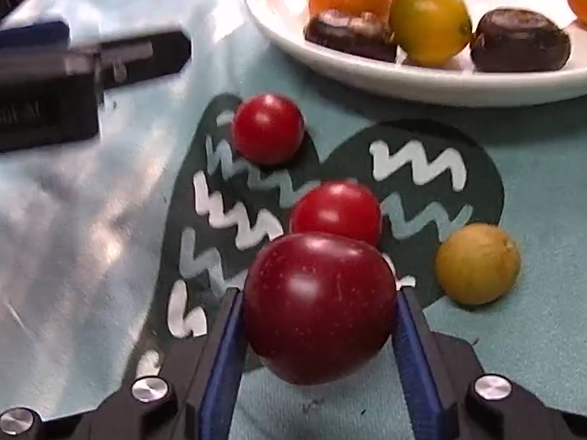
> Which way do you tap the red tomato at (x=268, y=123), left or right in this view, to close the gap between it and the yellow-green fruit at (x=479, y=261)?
right
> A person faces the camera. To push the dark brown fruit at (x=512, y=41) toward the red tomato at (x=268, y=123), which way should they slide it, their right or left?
right
